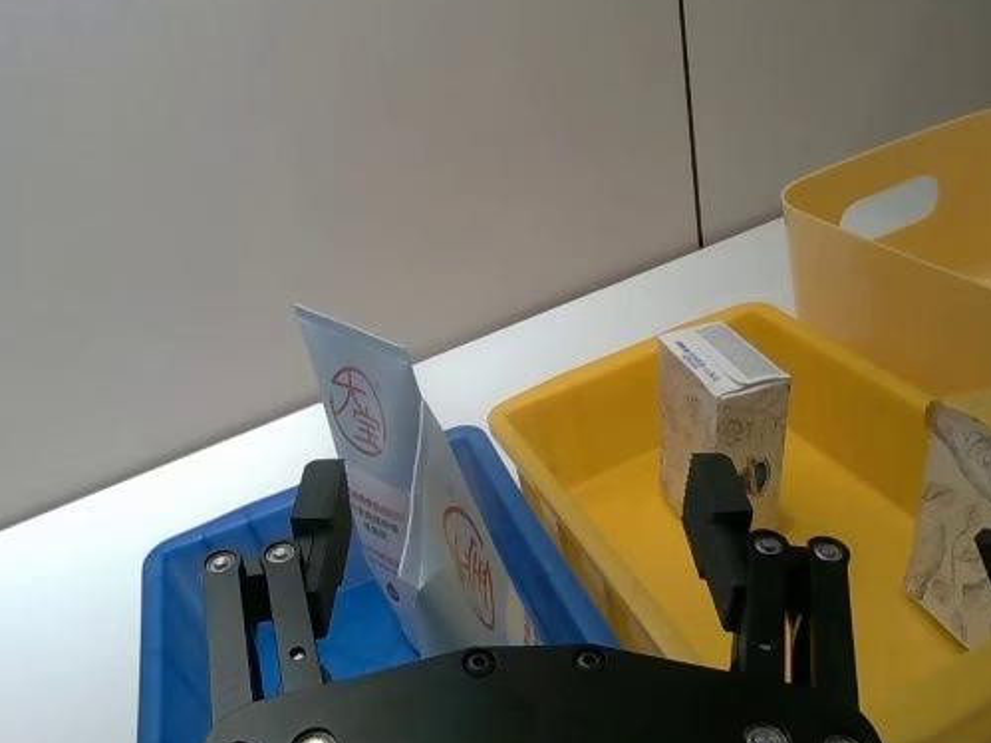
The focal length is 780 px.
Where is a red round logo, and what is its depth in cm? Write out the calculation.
Location: (354, 400)
Edge pixels: (342, 367), (372, 456)
Apparent size = √((372 − 342)² + (456 − 367)²) = 94 px
True size ≈ 3.5 cm
Distance = focal length × true size ÷ apparent size = 780 × 3.5 ÷ 94 = 29.0 cm
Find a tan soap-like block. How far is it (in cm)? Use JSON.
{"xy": [723, 394], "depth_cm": 32.5}
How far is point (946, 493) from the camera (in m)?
0.292
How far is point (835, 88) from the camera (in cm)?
65.2
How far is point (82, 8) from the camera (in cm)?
42.9
